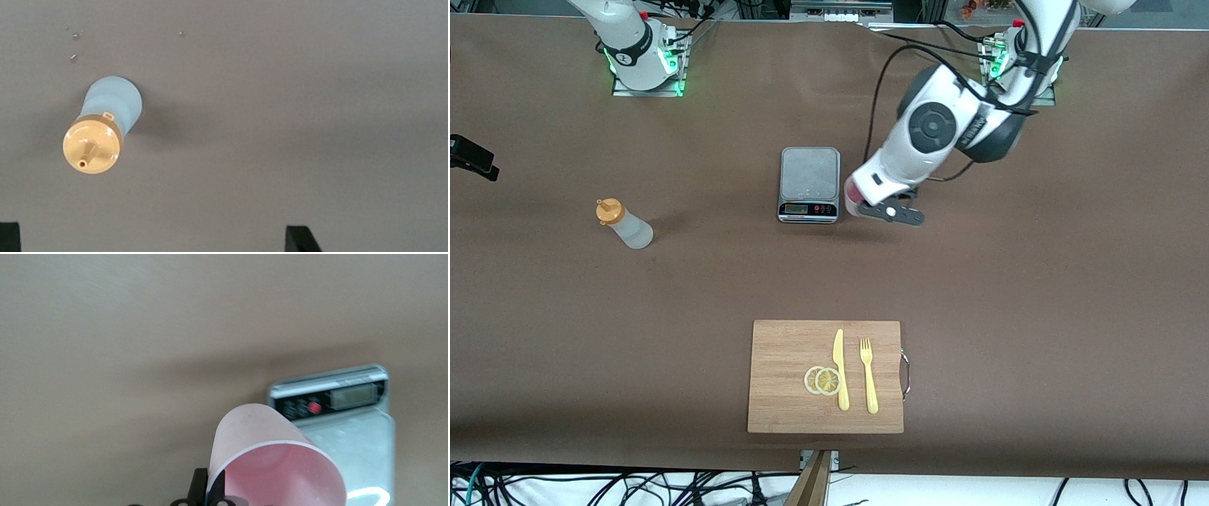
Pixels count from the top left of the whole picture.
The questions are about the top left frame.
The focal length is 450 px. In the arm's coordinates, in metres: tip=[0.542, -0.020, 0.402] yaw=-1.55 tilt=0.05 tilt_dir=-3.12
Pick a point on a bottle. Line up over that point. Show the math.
Bottle: pixel (102, 130)
Going straight down, the gripper lands at: (174, 66)
Error right in the image ≈ -0.061 m
Error up in the image ≈ -0.029 m
Image right, in the arm's axes = (cos(yaw), sin(yaw)) = (cos(-1.55), sin(-1.55)) = (0.021, -1.000)
Image up, in the arm's axes = (-sin(yaw), cos(yaw)) = (1.000, 0.021)
Move = error right × image right + error up × image up = -0.061 × (0.021, -1.000) + (-0.029) × (1.000, 0.021) = (-0.030, 0.060) m
New position = tip + move = (0.542, -0.020) + (-0.030, 0.060) = (0.512, 0.040) m
Distance to move = √((-0.030)² + 0.060²) = 0.067 m
Lined up to begin with (within 0.02 m)? 0.067 ≥ 0.02, so no
